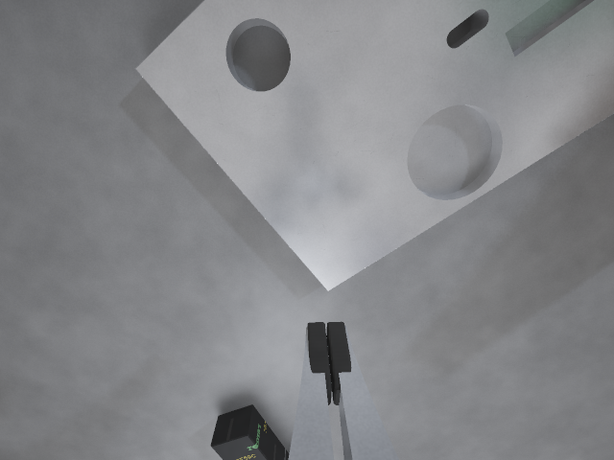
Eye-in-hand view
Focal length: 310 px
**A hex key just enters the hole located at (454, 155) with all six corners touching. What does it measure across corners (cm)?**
about 5.0 cm

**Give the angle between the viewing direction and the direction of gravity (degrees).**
about 24°

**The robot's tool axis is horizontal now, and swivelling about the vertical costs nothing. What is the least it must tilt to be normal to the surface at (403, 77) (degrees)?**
about 90°

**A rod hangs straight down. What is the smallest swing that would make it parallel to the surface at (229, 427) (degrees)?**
about 0°

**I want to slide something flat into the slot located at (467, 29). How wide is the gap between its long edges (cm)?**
about 0.8 cm

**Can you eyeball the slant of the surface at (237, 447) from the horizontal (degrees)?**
about 0°

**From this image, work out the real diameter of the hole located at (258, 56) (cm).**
about 3.0 cm

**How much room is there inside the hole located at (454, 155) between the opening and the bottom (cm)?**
about 1.0 cm

